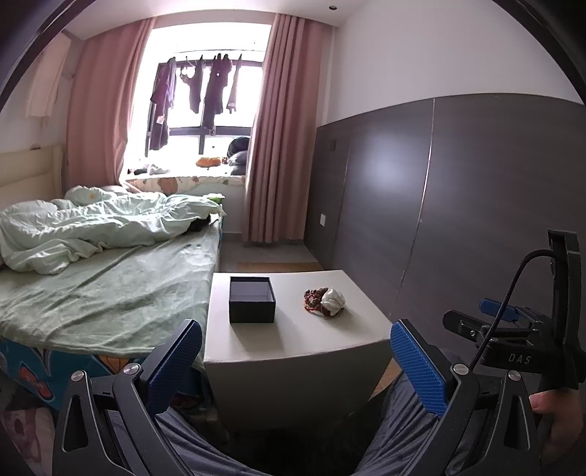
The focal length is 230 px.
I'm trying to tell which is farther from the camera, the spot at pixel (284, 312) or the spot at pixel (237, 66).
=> the spot at pixel (237, 66)
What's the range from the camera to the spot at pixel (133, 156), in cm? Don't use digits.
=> two hundred three centimetres
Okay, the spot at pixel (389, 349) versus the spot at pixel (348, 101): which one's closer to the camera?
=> the spot at pixel (389, 349)
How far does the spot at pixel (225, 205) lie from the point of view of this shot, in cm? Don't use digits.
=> one hundred ninety-nine centimetres
